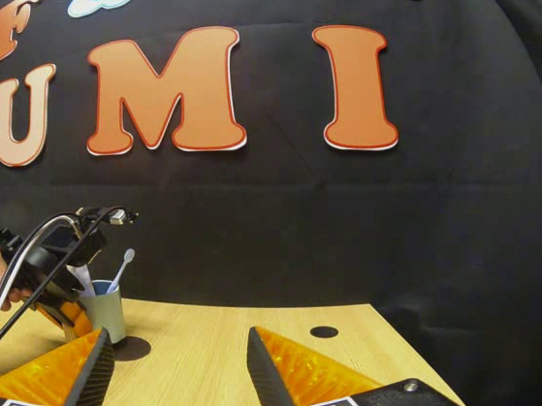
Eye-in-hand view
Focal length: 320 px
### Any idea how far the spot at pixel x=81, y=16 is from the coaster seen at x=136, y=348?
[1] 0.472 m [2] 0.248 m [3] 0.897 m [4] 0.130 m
3

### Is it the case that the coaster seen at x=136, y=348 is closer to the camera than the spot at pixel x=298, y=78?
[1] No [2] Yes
2

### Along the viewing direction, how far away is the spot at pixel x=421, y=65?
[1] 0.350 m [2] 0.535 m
2

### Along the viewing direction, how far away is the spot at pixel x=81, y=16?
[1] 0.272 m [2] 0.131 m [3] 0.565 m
3

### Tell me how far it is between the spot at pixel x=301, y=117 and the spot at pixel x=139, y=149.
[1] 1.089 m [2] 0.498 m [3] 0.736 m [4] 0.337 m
4

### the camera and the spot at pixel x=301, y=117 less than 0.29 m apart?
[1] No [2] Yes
1

